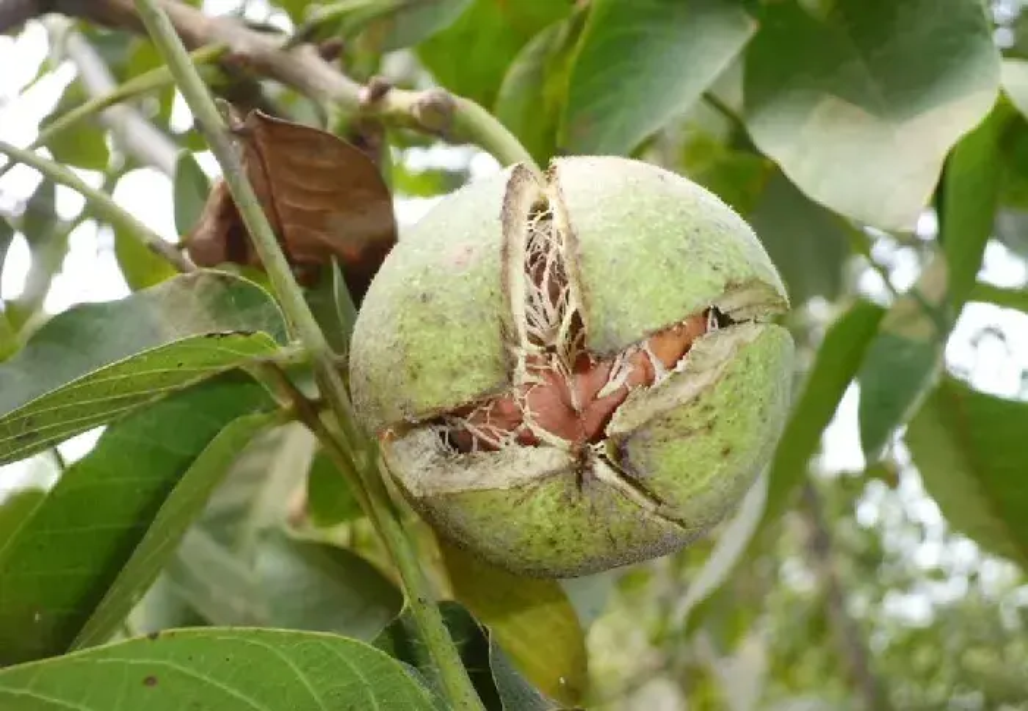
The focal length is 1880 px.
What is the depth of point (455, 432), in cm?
20.6
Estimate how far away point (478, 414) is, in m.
0.205
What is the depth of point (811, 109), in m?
0.255
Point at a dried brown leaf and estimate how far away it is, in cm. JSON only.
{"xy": [303, 204], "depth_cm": 25.5}
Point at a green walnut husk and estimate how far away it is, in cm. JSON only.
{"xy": [611, 307], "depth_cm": 19.9}
